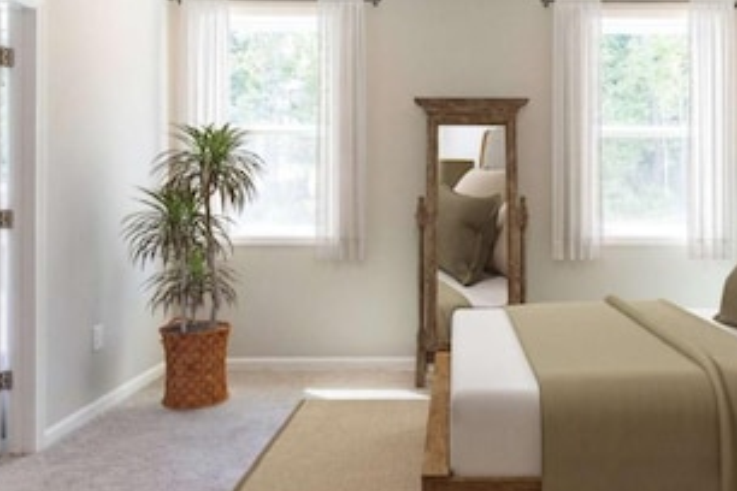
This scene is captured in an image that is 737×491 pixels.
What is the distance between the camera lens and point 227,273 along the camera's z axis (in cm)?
489

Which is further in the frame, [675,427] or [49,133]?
[49,133]

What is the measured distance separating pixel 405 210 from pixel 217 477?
2.27 m

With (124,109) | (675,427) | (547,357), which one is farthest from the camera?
(124,109)

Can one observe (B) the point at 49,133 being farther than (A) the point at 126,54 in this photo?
No

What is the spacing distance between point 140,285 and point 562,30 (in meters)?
3.28

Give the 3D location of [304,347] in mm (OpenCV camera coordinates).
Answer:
(-413, 699, 5145)

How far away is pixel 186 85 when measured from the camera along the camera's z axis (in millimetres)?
5086

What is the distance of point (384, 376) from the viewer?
489 centimetres

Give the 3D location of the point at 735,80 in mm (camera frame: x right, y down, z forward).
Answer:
(2530, -1134, 4551)

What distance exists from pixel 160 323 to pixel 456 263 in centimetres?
207

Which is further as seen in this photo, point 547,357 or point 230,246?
point 230,246

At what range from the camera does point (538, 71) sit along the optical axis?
4.79m

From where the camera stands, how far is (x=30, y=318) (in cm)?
372

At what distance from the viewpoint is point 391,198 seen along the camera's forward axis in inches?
196

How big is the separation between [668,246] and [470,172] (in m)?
1.47

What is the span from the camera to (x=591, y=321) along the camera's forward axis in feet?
9.94

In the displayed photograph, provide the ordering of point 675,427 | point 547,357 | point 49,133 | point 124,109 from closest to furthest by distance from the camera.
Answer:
point 675,427
point 547,357
point 49,133
point 124,109

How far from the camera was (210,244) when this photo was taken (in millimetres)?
4416

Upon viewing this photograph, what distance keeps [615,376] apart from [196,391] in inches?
112

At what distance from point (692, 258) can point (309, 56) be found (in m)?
3.02

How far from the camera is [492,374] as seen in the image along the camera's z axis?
2.33 m

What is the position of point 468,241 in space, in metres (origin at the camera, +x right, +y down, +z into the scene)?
(0.70, -0.03, 4.83)
